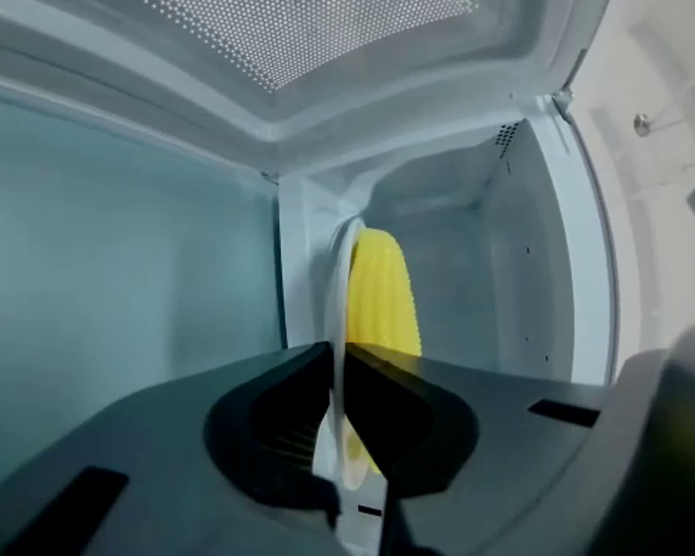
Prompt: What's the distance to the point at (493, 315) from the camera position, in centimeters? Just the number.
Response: 33.4

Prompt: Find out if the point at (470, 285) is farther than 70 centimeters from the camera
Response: no

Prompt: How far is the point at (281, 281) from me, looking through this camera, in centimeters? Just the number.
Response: 19.4

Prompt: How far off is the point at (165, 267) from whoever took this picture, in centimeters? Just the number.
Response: 10.1

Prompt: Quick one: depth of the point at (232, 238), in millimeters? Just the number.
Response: 146

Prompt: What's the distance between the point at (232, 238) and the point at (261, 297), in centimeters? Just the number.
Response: 5.3

